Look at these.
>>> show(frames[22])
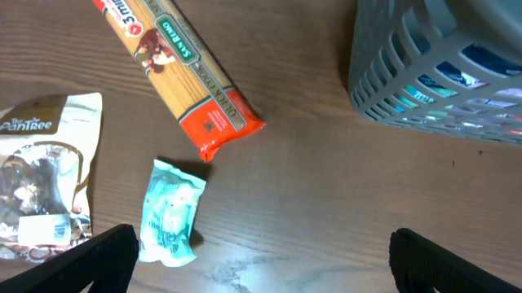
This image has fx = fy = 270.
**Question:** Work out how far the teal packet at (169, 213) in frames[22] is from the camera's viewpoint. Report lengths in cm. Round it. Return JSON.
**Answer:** {"answer_cm": 31}

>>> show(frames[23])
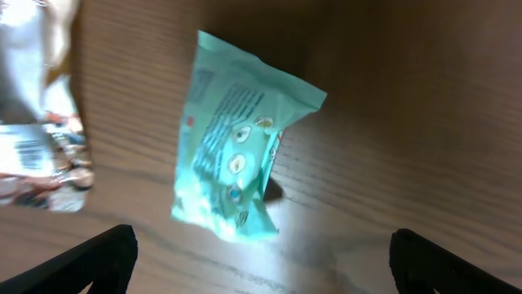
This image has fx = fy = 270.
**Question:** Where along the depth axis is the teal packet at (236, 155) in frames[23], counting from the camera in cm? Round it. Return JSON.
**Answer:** {"answer_cm": 15}

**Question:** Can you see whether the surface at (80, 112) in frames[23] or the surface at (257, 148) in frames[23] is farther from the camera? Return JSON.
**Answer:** {"answer": "surface at (80, 112) in frames[23]"}

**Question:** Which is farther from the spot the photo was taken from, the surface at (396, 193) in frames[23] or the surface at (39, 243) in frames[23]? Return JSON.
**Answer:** {"answer": "surface at (39, 243) in frames[23]"}

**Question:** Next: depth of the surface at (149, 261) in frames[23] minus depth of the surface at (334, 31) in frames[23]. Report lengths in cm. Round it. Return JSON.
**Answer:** {"answer_cm": 5}

